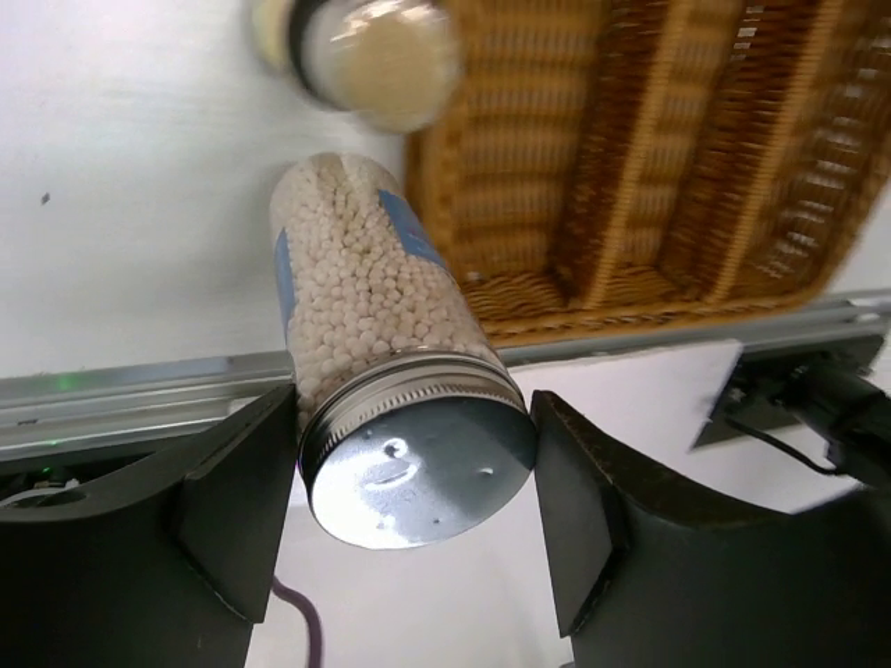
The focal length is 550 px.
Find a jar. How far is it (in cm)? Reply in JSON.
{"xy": [419, 432], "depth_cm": 12.2}
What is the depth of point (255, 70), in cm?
23.8
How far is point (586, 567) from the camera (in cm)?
9.2
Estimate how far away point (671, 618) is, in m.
0.062
